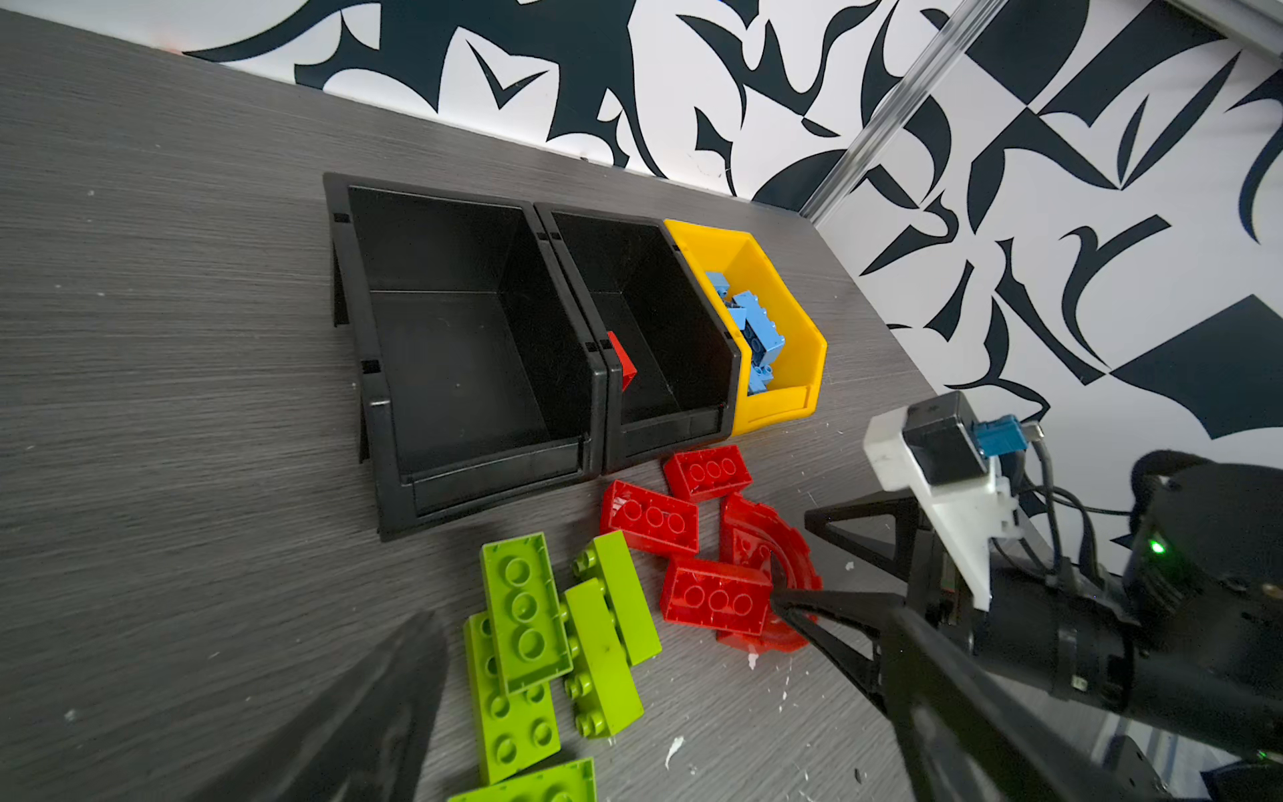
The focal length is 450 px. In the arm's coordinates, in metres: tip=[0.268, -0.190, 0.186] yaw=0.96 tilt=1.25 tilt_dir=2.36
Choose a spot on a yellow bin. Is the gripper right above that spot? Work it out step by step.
Yellow bin: at (724, 252)
Where the gripper would land: (488, 740)
Offset right in the picture: about 0.135 m
Offset up in the picture: about 0.380 m
Picture right, in the arm's axes = (cos(yaw), sin(yaw)) = (cos(0.96), sin(0.96)) = (0.574, 0.819)
Picture up, in the arm's axes = (-sin(yaw), cos(yaw)) = (-0.819, 0.574)
Move = offset right * picture right + offset up * picture up = 0.135 * (0.574, 0.819) + 0.380 * (-0.819, 0.574) = (-0.234, 0.329) m
Goal = tip + move = (0.268, -0.190) + (-0.234, 0.329) = (0.034, 0.139) m
Length of the move = sqrt((-0.234)^2 + 0.329^2) = 0.404 m
Lined up (within 0.02 m)? 0.404 >= 0.02, so no
